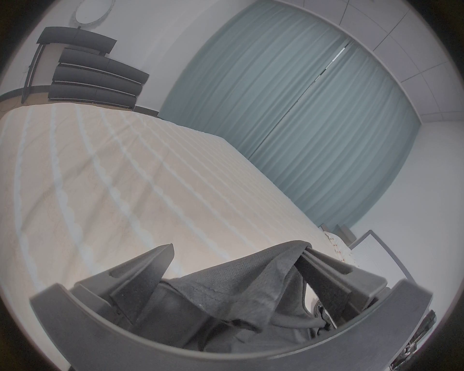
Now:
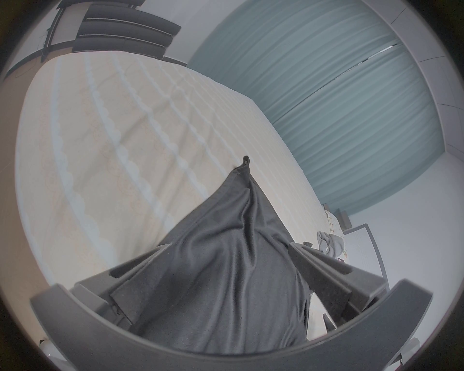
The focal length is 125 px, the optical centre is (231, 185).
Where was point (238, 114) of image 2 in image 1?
[201, 156]
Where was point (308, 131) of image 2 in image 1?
[286, 157]
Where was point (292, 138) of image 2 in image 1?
[271, 168]
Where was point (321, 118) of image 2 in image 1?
[295, 141]
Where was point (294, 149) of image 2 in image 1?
[276, 178]
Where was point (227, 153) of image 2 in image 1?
[171, 218]
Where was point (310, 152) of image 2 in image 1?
[292, 177]
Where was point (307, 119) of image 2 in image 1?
[282, 145]
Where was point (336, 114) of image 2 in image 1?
[309, 133]
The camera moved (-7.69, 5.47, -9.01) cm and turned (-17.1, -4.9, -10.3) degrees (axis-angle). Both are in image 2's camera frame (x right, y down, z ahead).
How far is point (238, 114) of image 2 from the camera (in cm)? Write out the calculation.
Same point in image 1: (201, 156)
Lens distortion: too large to triangulate
Depth ≈ 51.6 cm
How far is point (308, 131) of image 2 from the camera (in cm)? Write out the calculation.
Same point in image 1: (286, 157)
Lens distortion: too large to triangulate
Depth ≈ 123.8 cm
